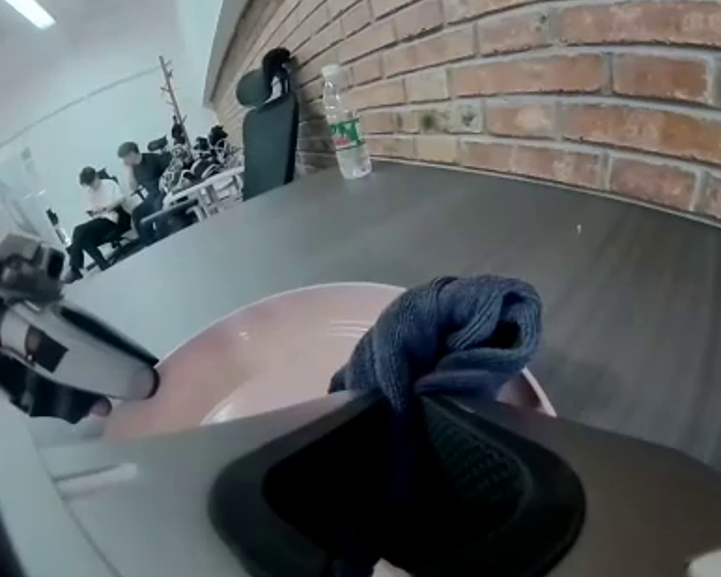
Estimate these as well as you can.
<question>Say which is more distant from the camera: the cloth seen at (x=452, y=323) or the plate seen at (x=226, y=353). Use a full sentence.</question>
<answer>When the cloth seen at (x=452, y=323) and the plate seen at (x=226, y=353) are compared by camera distance, the farther is the plate.</answer>
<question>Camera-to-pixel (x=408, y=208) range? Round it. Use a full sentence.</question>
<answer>The camera is separated from pixel (x=408, y=208) by 38 centimetres.</answer>
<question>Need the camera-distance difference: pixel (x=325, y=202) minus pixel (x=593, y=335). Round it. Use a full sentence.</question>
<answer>The difference in camera distance, pixel (x=325, y=202) minus pixel (x=593, y=335), is 33 centimetres.</answer>
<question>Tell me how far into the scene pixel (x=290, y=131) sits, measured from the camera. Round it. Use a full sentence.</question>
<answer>From where the picture was taken, pixel (x=290, y=131) is about 73 centimetres away.</answer>
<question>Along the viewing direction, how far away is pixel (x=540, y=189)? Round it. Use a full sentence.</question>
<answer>In camera coordinates, pixel (x=540, y=189) has a depth of 32 centimetres.</answer>
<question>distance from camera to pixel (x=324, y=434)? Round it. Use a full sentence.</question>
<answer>Pixel (x=324, y=434) appears at a camera distance of 8 centimetres.</answer>
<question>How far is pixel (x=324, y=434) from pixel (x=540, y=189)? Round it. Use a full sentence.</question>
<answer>The Euclidean distance from pixel (x=324, y=434) to pixel (x=540, y=189) measures 39 centimetres.</answer>
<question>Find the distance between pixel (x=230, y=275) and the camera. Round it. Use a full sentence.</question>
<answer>The photo places pixel (x=230, y=275) at a depth of 36 centimetres.</answer>
